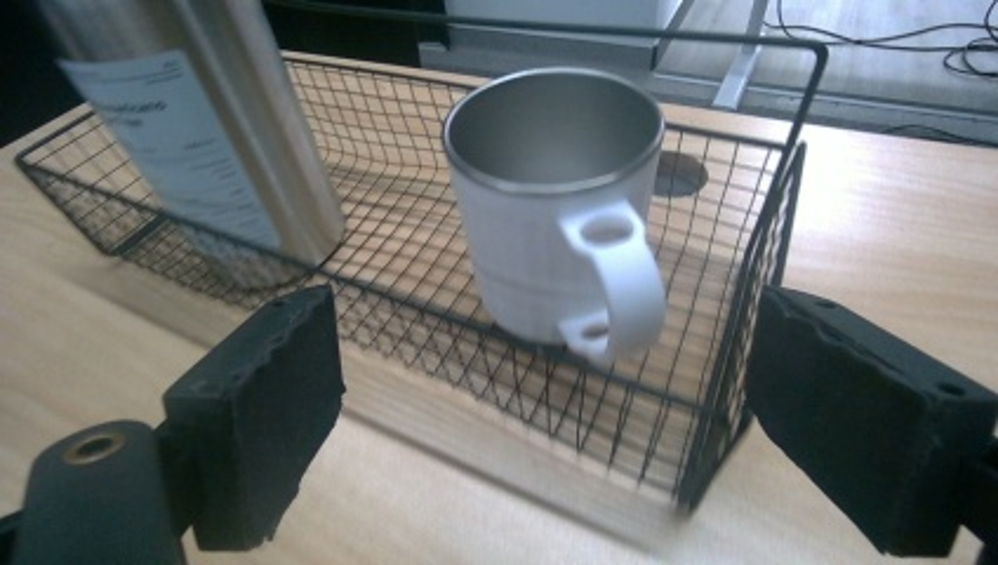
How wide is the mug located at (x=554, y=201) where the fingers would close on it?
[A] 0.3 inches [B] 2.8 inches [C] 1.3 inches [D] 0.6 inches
B

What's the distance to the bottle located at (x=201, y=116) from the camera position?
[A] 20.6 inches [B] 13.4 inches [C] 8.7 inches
C

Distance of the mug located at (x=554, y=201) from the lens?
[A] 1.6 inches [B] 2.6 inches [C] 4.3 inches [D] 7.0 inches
D

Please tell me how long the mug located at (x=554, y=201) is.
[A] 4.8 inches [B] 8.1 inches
A

